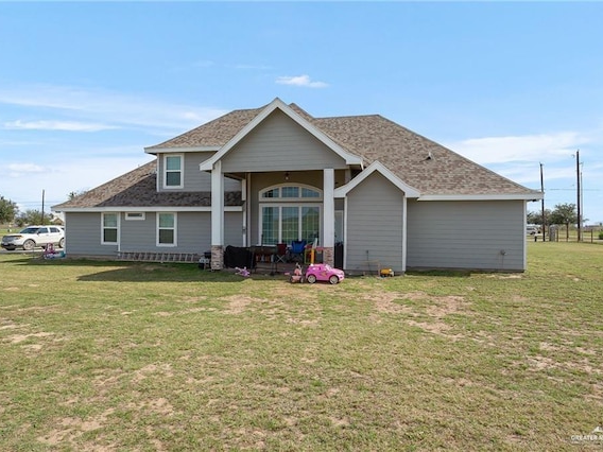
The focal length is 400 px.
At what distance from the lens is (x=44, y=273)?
47.0ft

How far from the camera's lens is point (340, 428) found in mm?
3763

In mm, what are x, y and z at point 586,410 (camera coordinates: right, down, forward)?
(2956, 1911, 4177)

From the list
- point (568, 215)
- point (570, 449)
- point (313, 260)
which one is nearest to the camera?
point (570, 449)

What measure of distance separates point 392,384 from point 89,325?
217 inches

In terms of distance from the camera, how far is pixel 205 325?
722 centimetres

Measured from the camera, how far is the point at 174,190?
18885mm

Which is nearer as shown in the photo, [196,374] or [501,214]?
[196,374]

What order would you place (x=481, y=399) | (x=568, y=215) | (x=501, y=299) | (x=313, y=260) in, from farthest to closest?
(x=568, y=215)
(x=313, y=260)
(x=501, y=299)
(x=481, y=399)

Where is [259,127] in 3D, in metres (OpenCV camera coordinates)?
(-1.51, -3.52, 14.09)

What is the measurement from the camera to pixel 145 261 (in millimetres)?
18093

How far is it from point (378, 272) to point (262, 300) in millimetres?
5591

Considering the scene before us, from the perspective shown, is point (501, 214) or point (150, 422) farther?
point (501, 214)

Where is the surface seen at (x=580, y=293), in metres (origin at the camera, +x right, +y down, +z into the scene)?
(7.22, 1.75, 10.43)

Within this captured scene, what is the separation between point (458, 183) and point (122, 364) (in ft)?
45.3

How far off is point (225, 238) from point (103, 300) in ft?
27.8

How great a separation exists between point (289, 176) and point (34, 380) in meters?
13.5

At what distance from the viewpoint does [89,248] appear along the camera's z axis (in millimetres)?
19309

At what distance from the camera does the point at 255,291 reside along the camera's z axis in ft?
35.6

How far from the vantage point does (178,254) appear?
59.2ft

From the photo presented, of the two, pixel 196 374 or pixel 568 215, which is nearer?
pixel 196 374

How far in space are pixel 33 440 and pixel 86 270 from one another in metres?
13.3

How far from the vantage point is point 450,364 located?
5408 mm
